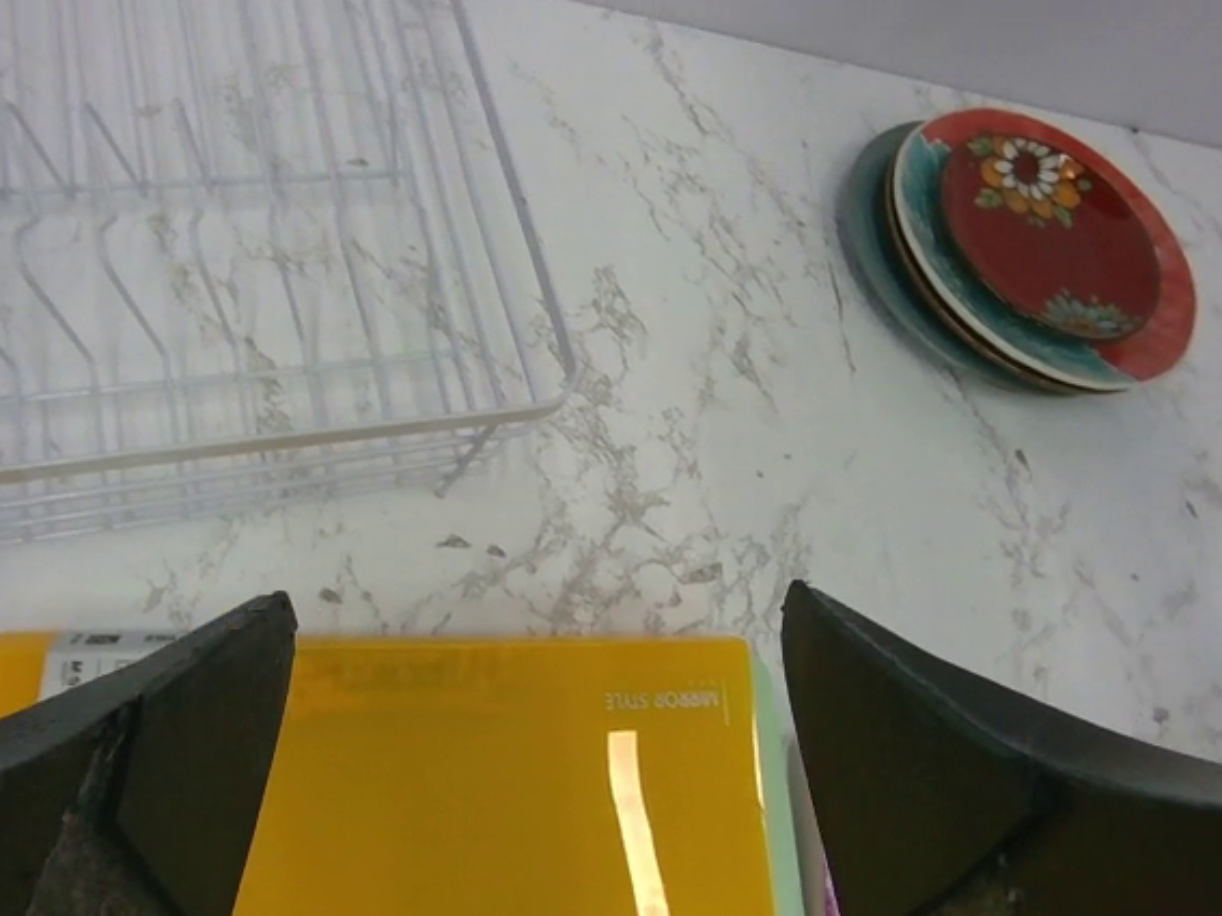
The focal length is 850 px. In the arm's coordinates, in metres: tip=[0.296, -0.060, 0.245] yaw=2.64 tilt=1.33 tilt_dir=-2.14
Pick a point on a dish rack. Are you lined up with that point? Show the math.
Dish rack: at (195, 255)
Going straight down, the gripper lands at: (406, 776)
Error right in the image ≈ -0.120 m
Error up in the image ≈ 0.246 m
Image right, in the arm's axes = (cos(yaw), sin(yaw)) = (cos(2.64), sin(2.64)) = (-0.877, 0.481)
Image up, in the arm's axes = (-sin(yaw), cos(yaw)) = (-0.481, -0.877)
Move = error right · image right + error up · image up = -0.120 · (-0.877, 0.481) + 0.246 · (-0.481, -0.877) = (-0.013, -0.273) m
Goal = tip + move = (0.296, -0.060) + (-0.013, -0.273) = (0.283, -0.333) m
Length of the move = √((-0.013)² + (-0.273)²) = 0.273 m
Lined up (within 0.02 m)? 0.273 ≥ 0.02, so no
